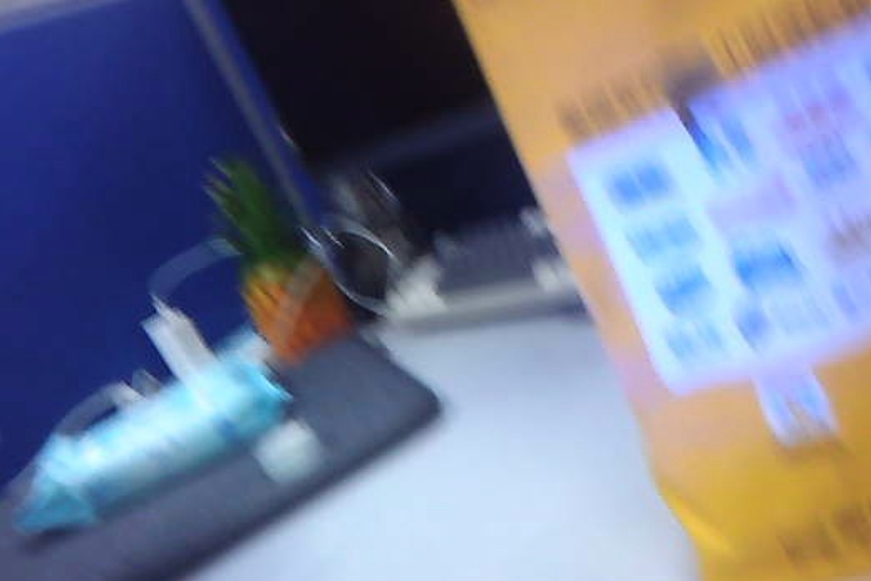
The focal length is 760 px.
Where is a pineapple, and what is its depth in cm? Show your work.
Location: (295, 303)
Edge pixels: (213, 173), (319, 344)
Apparent size = √((319 − 213)² + (344 − 173)²) = 201 px
Actual size ≈ 21.5 cm
Distance = focal length × actual size ÷ apparent size = 760 × 21.5 ÷ 201 = 81.3 cm
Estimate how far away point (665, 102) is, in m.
0.22
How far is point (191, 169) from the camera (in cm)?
94.3
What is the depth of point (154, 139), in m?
0.91
